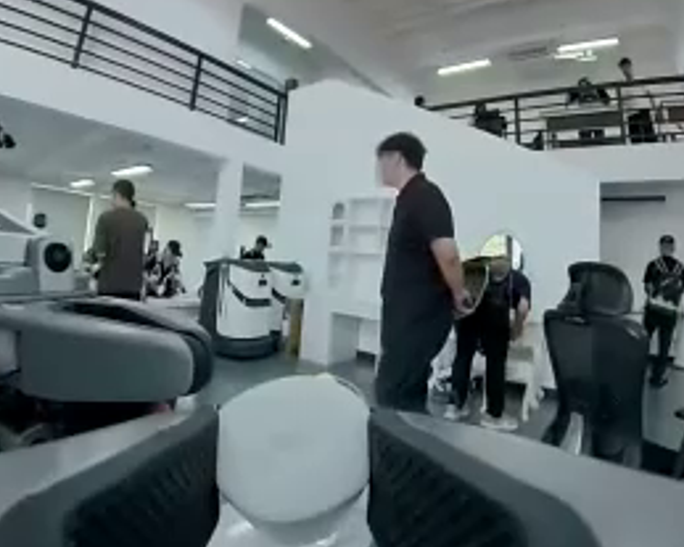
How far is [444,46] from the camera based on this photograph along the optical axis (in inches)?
290.09

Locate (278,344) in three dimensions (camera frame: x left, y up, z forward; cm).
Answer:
(74.1, -86.0, 471.6)

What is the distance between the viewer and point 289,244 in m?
5.212

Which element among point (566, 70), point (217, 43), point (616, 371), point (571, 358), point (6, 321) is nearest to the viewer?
point (6, 321)

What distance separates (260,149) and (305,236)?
1.377 metres

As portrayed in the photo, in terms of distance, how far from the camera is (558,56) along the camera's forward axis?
21.497 feet

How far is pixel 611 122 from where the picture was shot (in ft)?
15.104

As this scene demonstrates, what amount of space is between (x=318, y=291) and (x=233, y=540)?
435.5 centimetres

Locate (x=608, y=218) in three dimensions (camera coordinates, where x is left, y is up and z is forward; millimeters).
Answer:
(-3598, 648, 4910)

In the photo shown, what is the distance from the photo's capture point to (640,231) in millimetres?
4693

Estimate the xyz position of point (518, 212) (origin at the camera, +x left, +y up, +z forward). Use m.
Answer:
(-1.784, 0.573, 3.862)

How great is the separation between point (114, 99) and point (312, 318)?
3309 mm

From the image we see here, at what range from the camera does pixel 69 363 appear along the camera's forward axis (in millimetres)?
135

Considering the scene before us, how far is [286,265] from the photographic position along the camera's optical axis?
4876 millimetres

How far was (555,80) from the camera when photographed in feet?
22.260

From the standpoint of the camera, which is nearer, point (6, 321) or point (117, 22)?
point (6, 321)

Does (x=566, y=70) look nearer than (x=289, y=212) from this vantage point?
No

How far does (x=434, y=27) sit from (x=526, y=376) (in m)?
6.490

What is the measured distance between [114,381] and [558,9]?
27.753 ft

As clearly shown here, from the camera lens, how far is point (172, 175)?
5558mm

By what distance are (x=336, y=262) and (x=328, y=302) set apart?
0.542 meters

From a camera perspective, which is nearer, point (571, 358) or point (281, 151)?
point (571, 358)

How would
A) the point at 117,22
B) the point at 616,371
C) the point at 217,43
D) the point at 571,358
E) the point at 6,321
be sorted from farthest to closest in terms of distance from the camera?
1. the point at 217,43
2. the point at 117,22
3. the point at 571,358
4. the point at 616,371
5. the point at 6,321
